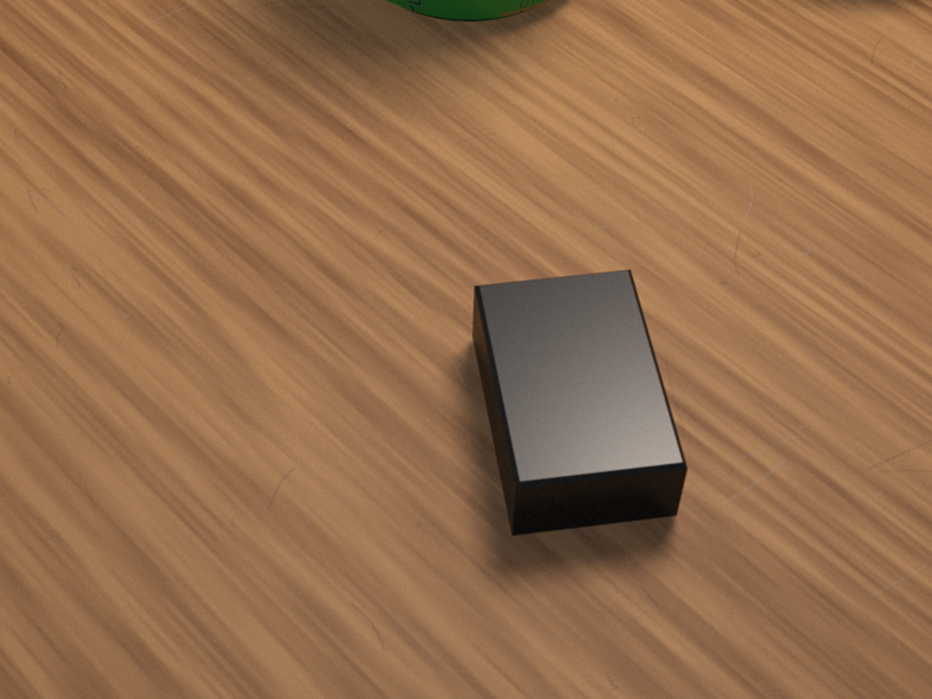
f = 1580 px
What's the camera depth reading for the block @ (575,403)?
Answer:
About 0.359 m.
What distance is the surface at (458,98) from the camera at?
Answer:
About 0.453 m.
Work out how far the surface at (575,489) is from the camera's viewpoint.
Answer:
About 0.350 m.
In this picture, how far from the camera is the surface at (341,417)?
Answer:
About 0.383 m.
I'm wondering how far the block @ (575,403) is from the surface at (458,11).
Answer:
About 0.154 m.
